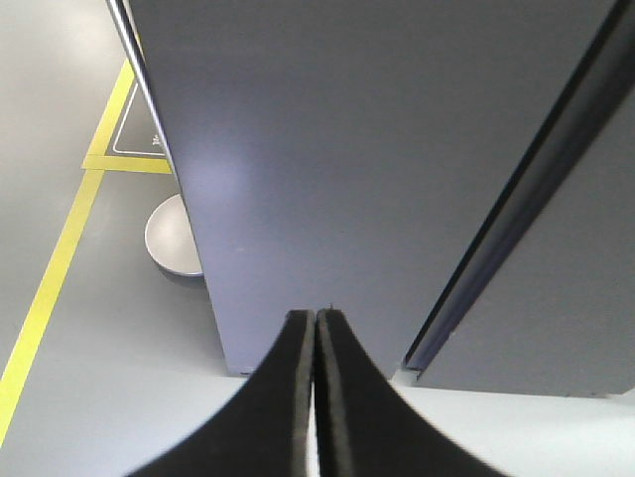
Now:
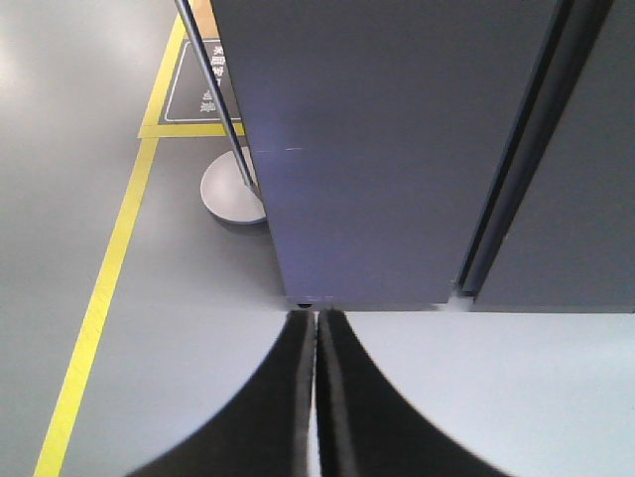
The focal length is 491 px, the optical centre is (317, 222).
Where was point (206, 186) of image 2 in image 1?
[152, 230]
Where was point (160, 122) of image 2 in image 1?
[107, 153]
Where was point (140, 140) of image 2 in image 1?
[84, 171]
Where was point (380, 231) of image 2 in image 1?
hidden
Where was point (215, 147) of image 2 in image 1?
[166, 187]
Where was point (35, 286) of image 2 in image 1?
out of view
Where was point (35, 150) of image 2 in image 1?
out of view
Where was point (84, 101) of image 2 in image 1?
[26, 121]
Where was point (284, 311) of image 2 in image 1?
[223, 376]
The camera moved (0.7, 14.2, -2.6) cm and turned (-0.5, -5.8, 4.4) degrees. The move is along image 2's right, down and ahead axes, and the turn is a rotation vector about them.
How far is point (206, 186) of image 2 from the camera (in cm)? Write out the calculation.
In image 1: (152, 230)
Lens distortion: small
With the camera's turn undone = (152, 230) rotated by (0.5, 5.8, -4.4) degrees = (207, 236)
Disparity in y = 236 - 186 = 50 px
Pixels from centre = 236 - 222 = 14 px
Depth = (focal length · move down - pixels from centre · move ahead) / disparity = (491 · 14.2 - 14 · (-2.6)) / 50 = (6972.2 - (-36.4)) / 50 = 7008.6 / 50 = 140.2 cm
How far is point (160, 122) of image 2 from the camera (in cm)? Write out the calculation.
In image 1: (107, 153)
Lens distortion: small
With the camera's turn undone = (107, 153) rotated by (0.5, 5.8, -4.4) degrees = (159, 165)
Disparity in y = 165 - 122 = 43 px
Pixels from centre = 165 - 222 = -57 px
Depth = (focal length · move down - pixels from centre · move ahead) / disparity = (491 · 14.2 - (-57) · (-2.6)) / 43 = (6972.2 - 148.2) / 43 = 6824 / 43 = 158.7 cm
